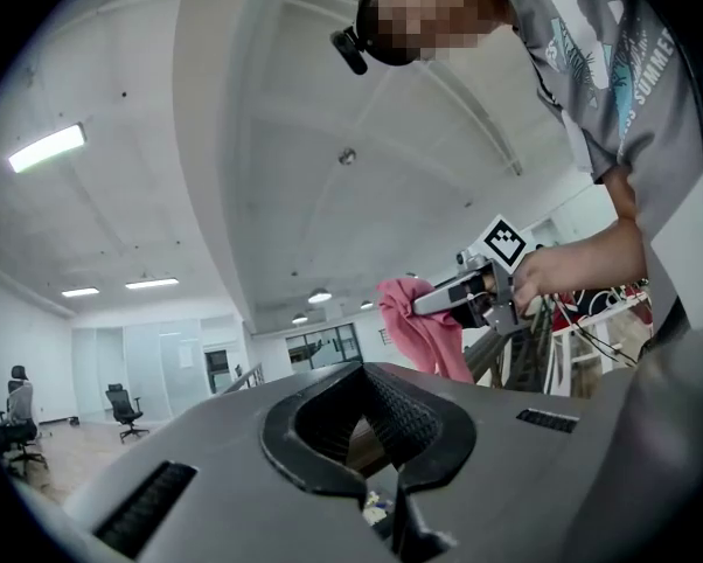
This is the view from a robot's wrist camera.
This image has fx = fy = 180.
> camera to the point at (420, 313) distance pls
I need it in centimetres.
22.9 centimetres
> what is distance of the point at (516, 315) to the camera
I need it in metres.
0.187 metres
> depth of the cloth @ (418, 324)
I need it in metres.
0.235 metres
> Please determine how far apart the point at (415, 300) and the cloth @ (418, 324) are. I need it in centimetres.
3.4 centimetres
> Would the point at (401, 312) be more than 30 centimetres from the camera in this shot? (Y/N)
N
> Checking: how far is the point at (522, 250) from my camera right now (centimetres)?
17.5 centimetres
